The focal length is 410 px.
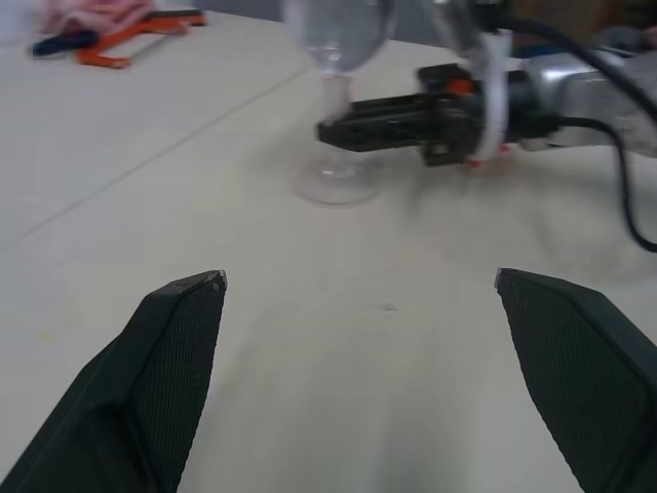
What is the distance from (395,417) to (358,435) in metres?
0.018

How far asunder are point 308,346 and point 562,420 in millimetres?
135

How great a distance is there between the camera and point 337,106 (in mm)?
276

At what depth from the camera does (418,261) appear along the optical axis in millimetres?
248

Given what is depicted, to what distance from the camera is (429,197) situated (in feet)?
0.982

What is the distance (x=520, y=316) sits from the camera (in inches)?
3.65

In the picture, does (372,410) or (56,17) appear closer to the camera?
(372,410)

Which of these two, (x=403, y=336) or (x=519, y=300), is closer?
(x=519, y=300)

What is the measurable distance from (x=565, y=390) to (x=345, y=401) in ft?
0.380

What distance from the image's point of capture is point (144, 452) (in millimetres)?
61

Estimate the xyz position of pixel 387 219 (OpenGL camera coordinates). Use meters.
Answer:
(0.040, 0.019, -0.279)

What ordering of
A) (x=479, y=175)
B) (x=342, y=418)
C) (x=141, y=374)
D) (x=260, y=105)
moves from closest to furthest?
(x=141, y=374) → (x=342, y=418) → (x=479, y=175) → (x=260, y=105)

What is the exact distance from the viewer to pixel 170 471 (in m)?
0.068

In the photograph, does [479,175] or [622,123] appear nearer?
[622,123]

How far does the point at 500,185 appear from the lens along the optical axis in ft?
1.033

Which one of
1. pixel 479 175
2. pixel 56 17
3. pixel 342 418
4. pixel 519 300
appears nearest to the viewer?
pixel 519 300

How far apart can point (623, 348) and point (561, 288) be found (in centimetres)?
1.9

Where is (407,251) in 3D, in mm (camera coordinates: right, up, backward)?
(48, -2, -255)

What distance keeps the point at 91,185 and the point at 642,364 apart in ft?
1.099

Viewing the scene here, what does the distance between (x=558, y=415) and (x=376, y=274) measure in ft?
0.536

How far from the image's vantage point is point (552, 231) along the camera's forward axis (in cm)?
27.3

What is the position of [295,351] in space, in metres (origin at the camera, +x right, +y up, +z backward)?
(-0.017, -0.051, -0.196)

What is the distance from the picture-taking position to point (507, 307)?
100mm
